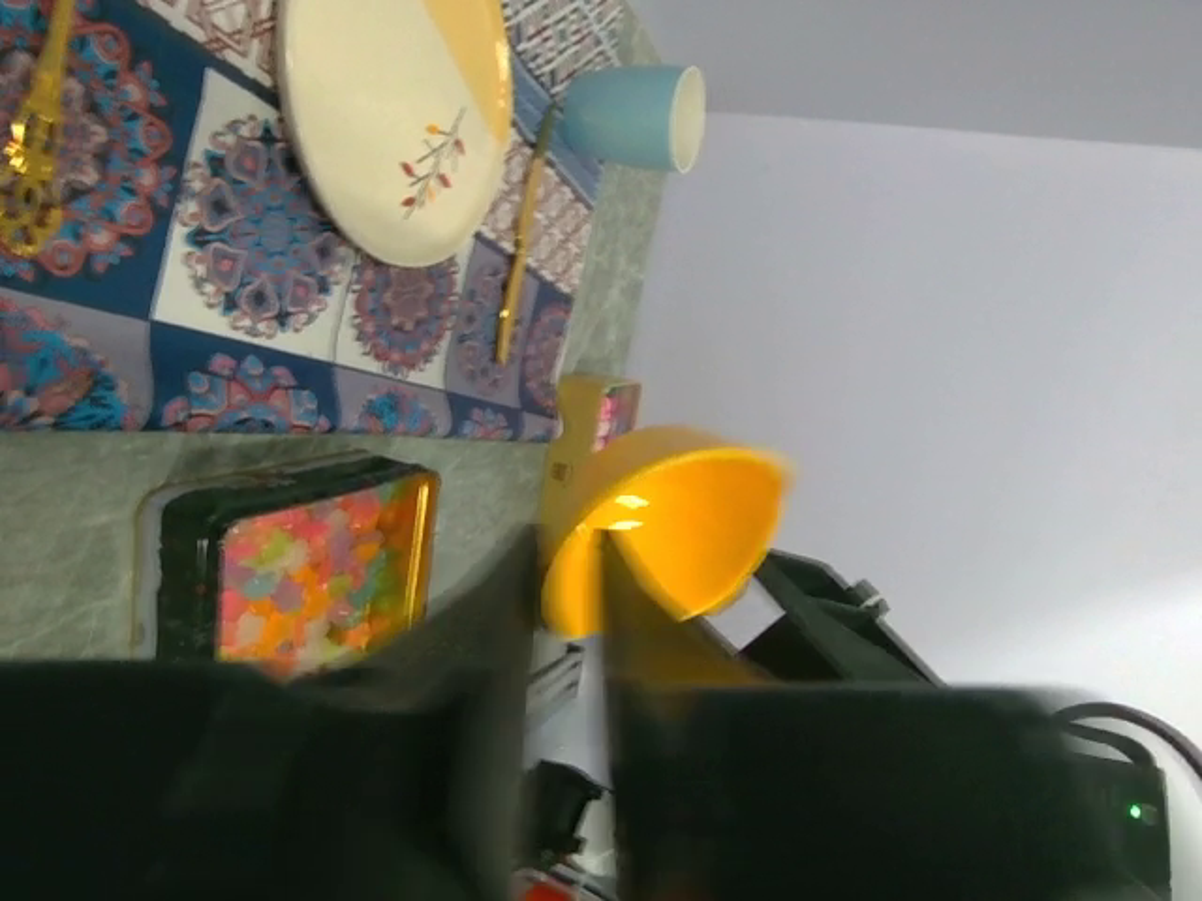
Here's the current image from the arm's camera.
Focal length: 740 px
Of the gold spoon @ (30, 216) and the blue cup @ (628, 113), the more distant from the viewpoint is the blue cup.
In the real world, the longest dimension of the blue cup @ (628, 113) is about 12 centimetres.
